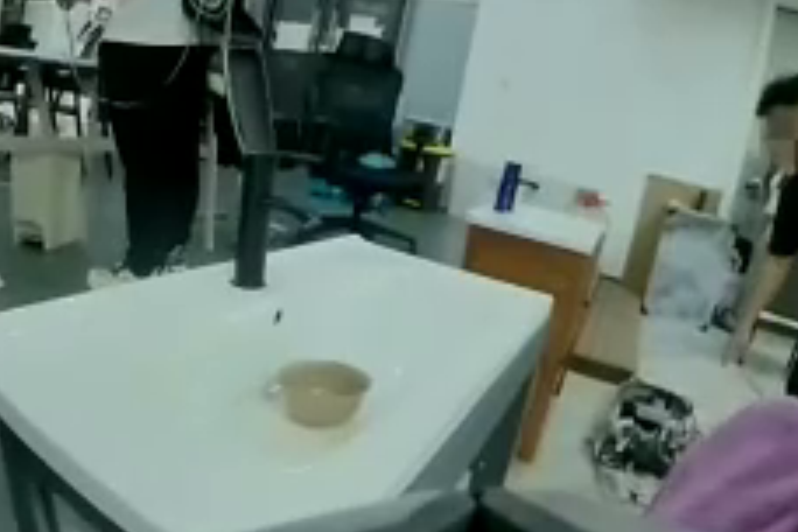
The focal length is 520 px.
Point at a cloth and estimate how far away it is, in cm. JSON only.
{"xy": [796, 470], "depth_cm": 13.6}
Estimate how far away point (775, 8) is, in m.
3.053
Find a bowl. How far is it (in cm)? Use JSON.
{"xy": [320, 386], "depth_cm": 42.3}
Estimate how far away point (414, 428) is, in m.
0.419
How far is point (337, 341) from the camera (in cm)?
52.6
